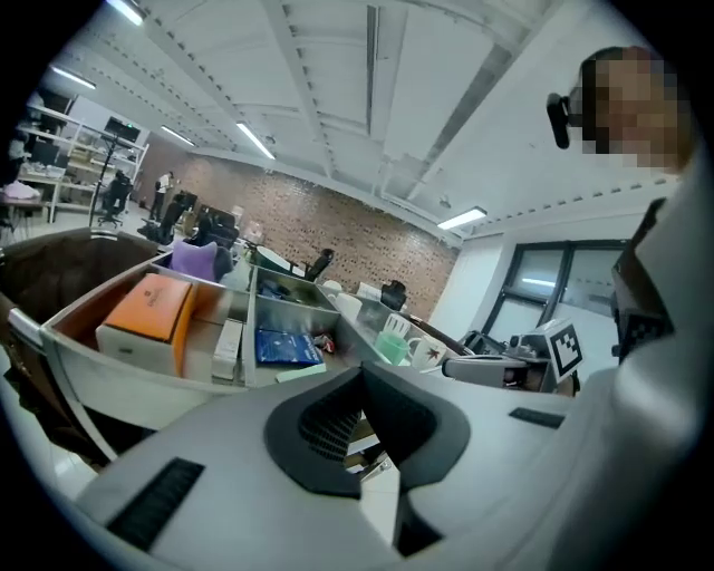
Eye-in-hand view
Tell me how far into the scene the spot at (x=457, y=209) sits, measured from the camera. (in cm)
284cm
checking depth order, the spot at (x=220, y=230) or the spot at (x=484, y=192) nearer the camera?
The spot at (x=220, y=230)
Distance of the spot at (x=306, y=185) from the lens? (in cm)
344cm
